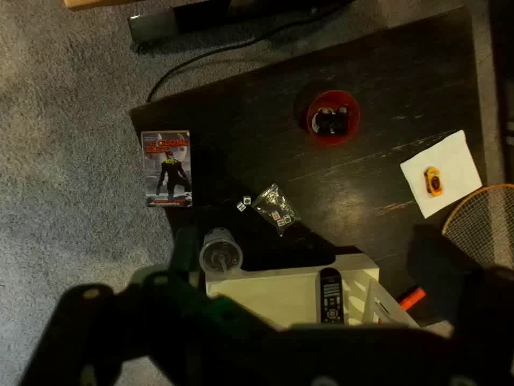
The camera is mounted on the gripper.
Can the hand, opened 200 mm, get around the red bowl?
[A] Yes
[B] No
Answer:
[A] Yes
